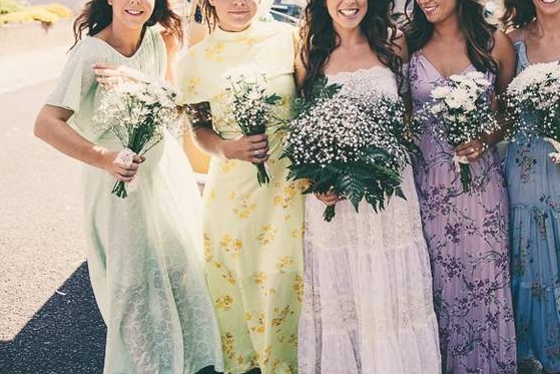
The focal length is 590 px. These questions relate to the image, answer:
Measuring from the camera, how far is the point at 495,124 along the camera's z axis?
8.79ft

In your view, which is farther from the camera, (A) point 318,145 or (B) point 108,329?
(B) point 108,329

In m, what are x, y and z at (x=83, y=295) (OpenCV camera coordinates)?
(-1.39, 0.77, 4.52)

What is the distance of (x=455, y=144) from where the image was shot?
2632 millimetres

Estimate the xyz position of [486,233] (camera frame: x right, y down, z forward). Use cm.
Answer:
(102, 23, 283)

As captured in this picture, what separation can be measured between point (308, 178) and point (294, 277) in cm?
66

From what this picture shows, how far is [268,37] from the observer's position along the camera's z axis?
3031 millimetres

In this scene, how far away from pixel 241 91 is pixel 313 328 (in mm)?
1196

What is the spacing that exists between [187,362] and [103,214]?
2.91ft

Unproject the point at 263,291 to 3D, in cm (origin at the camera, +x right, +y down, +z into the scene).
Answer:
(-7, 53, 313)

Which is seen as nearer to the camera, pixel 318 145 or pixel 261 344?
pixel 318 145

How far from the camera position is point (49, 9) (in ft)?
101

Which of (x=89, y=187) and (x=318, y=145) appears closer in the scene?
(x=318, y=145)

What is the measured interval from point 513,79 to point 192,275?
1.92 m

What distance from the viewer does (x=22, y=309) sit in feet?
14.3

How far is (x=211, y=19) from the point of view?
3.21 metres

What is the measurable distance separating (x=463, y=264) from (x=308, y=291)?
781 millimetres

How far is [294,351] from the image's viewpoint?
10.5ft

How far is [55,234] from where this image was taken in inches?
225

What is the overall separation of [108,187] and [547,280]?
7.46 ft

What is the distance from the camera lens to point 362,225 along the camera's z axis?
9.06 feet
